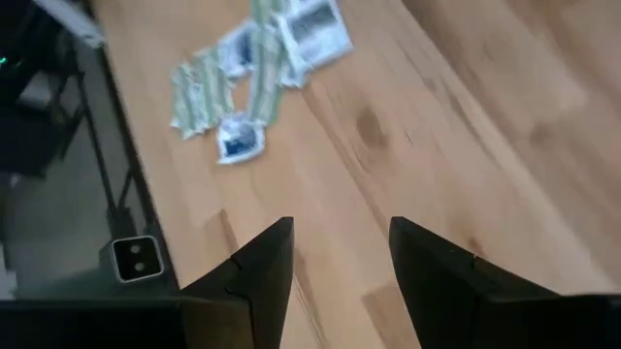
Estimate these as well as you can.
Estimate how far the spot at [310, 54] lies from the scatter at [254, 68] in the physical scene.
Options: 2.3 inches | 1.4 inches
2.3 inches
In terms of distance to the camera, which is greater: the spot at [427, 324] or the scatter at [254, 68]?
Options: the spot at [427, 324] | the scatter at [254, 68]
the scatter at [254, 68]
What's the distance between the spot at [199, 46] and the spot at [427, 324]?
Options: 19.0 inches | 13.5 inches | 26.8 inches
13.5 inches
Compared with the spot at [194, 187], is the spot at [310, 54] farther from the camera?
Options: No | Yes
No
